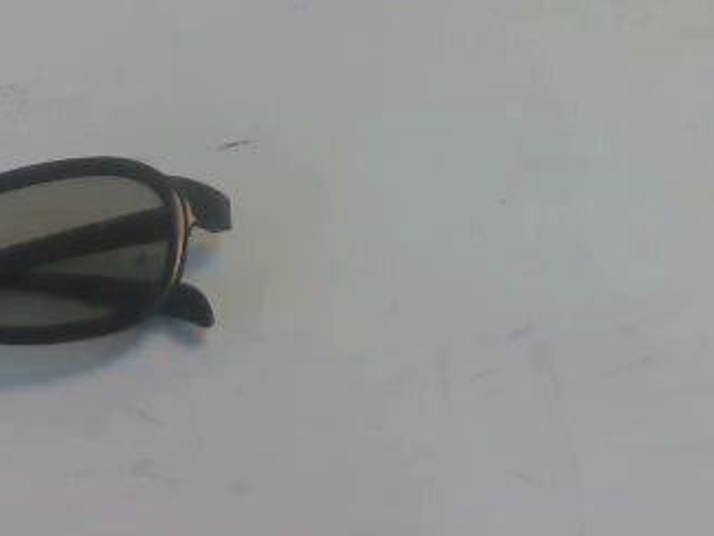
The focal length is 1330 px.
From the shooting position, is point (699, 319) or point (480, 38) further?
point (480, 38)

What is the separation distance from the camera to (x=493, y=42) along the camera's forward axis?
38.8cm

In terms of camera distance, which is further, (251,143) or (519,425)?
(251,143)

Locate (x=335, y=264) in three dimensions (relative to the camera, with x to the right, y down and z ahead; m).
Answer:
(-0.006, -0.001, 0.335)

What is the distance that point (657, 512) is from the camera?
0.888 feet

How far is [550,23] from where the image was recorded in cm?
38.9

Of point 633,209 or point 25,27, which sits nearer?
point 633,209

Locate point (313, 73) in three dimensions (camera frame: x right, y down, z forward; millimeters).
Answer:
(-13, -58, 392)

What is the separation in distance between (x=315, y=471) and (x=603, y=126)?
127mm

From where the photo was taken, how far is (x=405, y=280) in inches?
12.89

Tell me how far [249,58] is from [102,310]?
4.37 inches

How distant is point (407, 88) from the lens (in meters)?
0.38

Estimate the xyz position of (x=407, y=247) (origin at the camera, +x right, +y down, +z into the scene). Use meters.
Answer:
(0.013, -0.005, 0.336)

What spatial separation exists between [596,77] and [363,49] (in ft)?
0.23

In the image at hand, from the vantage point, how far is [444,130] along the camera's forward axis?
1.193 feet

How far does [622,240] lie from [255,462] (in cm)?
10.4

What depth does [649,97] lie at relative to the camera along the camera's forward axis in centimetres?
35.9

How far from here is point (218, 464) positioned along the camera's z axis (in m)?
0.30

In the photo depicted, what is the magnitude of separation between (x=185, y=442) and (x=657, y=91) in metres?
0.16

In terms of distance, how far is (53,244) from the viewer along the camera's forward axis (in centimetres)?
32.9

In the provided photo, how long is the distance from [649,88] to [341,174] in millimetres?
87
